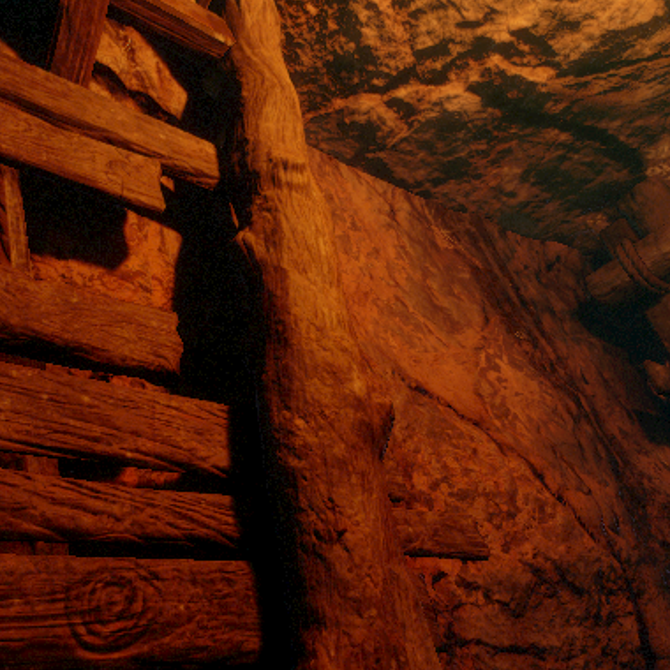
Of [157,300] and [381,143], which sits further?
[381,143]

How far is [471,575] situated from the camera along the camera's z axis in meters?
2.67

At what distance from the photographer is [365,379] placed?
170 cm

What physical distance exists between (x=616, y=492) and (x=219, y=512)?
3138mm

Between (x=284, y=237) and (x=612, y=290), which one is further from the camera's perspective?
(x=612, y=290)

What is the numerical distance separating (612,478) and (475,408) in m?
1.16

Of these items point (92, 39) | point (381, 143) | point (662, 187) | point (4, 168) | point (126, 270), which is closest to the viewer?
point (4, 168)

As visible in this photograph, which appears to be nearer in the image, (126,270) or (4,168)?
(4,168)

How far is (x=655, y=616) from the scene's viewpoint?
328cm

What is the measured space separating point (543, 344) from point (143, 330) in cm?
351

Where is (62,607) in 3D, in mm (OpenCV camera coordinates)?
(-586, 588, 1085)

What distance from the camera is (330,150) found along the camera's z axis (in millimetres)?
4111

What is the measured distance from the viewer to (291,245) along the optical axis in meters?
1.91

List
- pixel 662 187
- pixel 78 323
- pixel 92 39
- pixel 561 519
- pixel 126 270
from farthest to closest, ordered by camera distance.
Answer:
pixel 662 187 → pixel 561 519 → pixel 92 39 → pixel 126 270 → pixel 78 323

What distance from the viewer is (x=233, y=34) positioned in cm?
274

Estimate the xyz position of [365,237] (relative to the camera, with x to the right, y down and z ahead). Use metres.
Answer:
(0.18, -0.63, 3.99)

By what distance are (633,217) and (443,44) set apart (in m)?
2.34

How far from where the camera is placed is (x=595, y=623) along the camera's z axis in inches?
117

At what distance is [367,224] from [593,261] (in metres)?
2.74

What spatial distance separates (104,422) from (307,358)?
1.96 ft

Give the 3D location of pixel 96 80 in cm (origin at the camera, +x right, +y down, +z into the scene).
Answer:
(-103, -107, 243)

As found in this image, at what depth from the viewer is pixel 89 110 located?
2091mm

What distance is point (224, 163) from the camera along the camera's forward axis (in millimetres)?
2408
